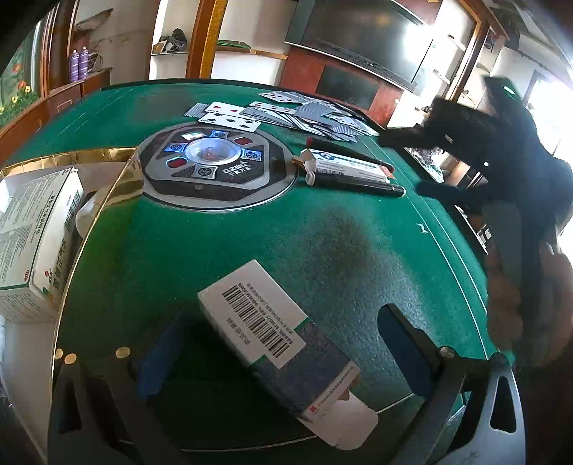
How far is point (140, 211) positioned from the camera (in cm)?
14.9

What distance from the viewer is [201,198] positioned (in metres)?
0.176

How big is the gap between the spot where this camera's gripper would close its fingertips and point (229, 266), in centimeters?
4.3

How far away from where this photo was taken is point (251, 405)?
0.091m

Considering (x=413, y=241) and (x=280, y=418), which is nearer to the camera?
(x=280, y=418)

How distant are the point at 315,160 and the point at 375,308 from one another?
166 millimetres

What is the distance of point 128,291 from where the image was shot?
109 millimetres

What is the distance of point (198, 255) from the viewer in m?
0.141

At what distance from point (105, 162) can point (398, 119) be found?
2255mm

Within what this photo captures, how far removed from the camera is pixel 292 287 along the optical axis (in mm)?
146

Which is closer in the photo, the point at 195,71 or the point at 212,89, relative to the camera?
the point at 212,89

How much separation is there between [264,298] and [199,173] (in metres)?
0.153

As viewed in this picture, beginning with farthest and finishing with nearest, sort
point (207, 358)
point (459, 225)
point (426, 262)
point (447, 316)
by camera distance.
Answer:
point (459, 225), point (426, 262), point (447, 316), point (207, 358)

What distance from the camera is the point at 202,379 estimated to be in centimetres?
9.3

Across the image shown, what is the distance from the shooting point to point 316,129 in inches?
13.72

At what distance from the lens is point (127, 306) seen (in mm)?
104

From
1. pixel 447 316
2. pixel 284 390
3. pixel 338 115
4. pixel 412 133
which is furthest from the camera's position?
pixel 338 115

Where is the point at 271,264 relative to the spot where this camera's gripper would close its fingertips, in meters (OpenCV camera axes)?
(-0.010, -0.018, 0.023)

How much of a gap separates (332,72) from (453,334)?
1750 mm

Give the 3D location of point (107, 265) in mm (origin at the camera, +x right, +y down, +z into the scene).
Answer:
(-121, 17, 114)

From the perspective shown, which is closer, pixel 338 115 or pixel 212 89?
pixel 212 89

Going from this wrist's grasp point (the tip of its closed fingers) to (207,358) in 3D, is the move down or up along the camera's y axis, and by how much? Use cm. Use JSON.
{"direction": "down", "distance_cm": 2.9}

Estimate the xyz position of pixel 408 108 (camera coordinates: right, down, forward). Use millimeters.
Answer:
(1172, -1260, 1588)

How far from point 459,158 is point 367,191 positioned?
0.146 meters

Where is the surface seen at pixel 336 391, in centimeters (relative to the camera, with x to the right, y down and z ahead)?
(2.2, 6.5, 7.7)

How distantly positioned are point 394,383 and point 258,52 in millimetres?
1691

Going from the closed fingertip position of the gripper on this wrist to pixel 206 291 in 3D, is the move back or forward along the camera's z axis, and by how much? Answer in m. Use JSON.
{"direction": "back", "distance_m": 0.038}
